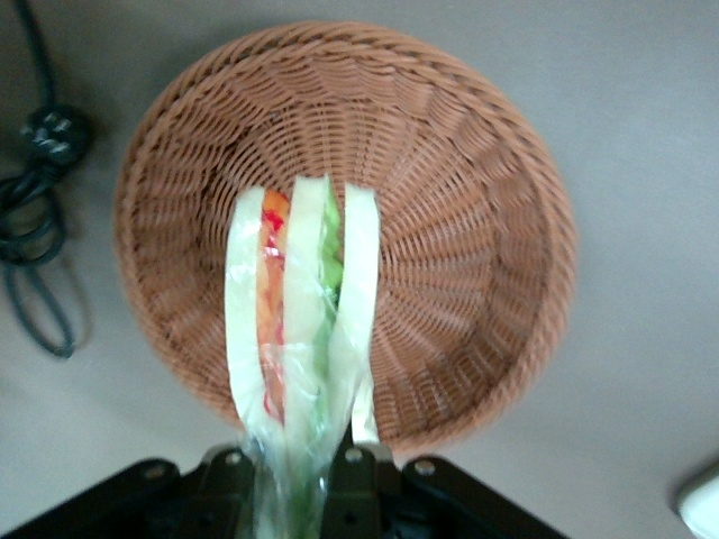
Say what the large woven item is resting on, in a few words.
A plain grey surface
distance the basket @ column 451, row 224 and the sandwich @ column 297, row 327
I need it in inches. Just the number.
7.3
Work out how far the point at column 690, row 131 is from the camera's viewpoint. I need it in inches. Just the number.
10.4
At what distance from the camera does the sandwich @ column 297, row 327 appear (inches)? Just the number.
5.1
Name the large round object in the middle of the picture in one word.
Basket
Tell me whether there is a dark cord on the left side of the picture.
Yes, there is.
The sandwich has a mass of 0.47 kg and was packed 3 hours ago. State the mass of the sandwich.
The sandwich has a mass of 0.47 kg.
Work out how far the point at column 346, row 472 is from the camera's viewpoint. I need it in inches. Just the number.
4.3
